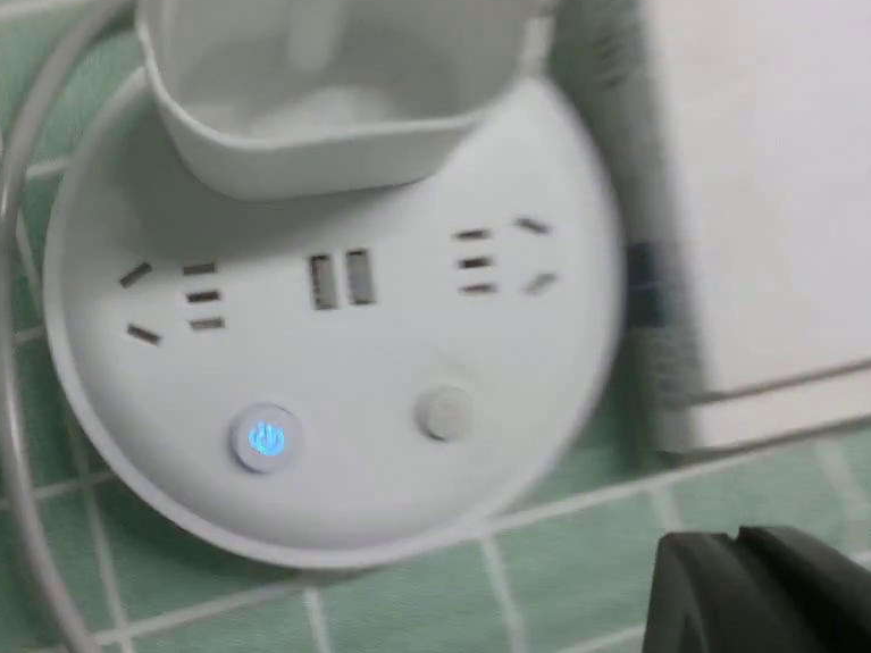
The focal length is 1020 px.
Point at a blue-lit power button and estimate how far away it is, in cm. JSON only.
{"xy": [265, 426], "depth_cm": 24.1}
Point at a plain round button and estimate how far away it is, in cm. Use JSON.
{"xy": [446, 412], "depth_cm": 24.6}
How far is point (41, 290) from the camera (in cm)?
26.7
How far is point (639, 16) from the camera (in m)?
0.249
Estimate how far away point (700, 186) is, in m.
0.251
